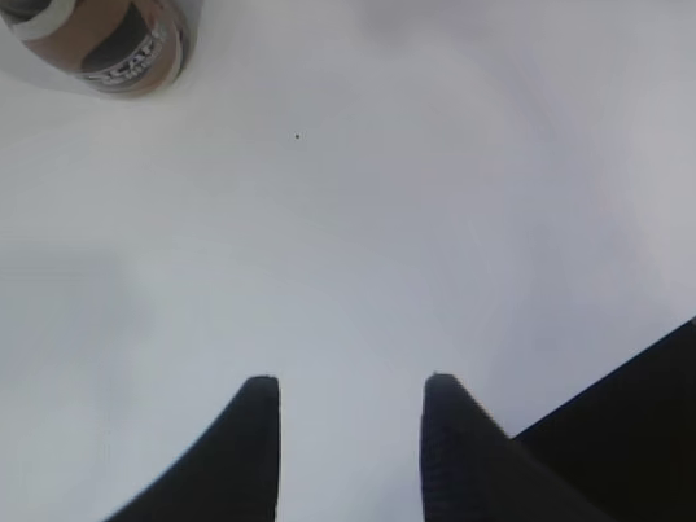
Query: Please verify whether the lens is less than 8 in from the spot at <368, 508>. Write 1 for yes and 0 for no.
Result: 0
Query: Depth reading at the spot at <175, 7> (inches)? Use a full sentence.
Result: The spot at <175, 7> is at a depth of 11.9 in.
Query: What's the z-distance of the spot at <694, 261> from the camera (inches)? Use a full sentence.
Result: Measured from the camera, the spot at <694, 261> is 13.2 in away.
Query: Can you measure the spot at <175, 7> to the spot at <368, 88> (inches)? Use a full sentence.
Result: distance from the spot at <175, 7> to the spot at <368, 88> is roughly 4.0 in
